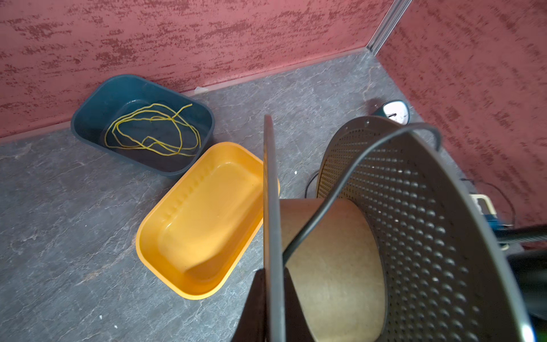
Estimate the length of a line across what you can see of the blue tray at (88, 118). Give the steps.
True span ≈ 16.3 cm
Opposite edges: (128, 160), (160, 85)
Span in pixels = √((160 − 128)² + (160 − 85)²) = 82 px
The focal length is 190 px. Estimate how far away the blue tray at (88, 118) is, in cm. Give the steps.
Depth = focal length × true span / span in pixels = 190 × 16.3 / 82 = 37.8 cm
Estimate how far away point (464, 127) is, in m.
0.558
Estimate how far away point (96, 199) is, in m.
0.376
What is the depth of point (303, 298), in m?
0.097
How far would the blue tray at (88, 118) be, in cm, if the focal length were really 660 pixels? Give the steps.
Depth = focal length × true span / span in pixels = 660 × 16.3 / 82 = 131.2 cm
